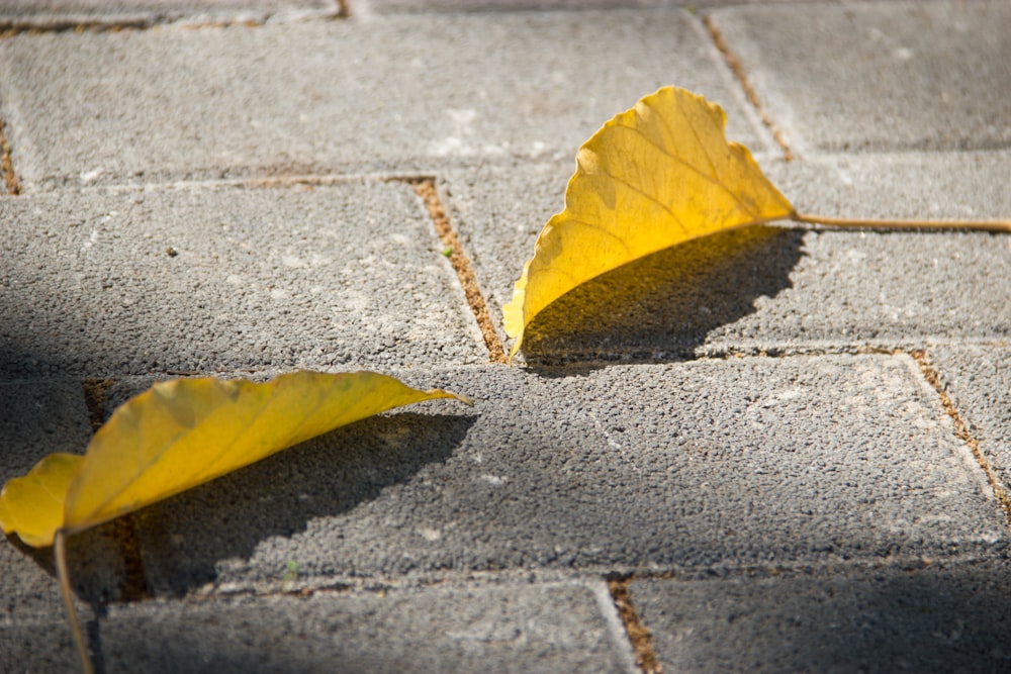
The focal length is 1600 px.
Question: Depth to pixel (614, 323), please. Give it in centimetres.
Answer: Approx. 43.3 centimeters.

Question: Between the yellow leaf at (644, 198) and pixel (584, 19), which is nearer the lens?
Answer: The yellow leaf at (644, 198).

Question: Between pixel (2, 255) and pixel (719, 18), which is at greater depth?
Answer: Pixel (719, 18).

Question: What is the true 3D distance from the yellow leaf at (644, 198) to pixel (614, 323), in centimetres?
Answer: Approx. 3.5 centimeters.

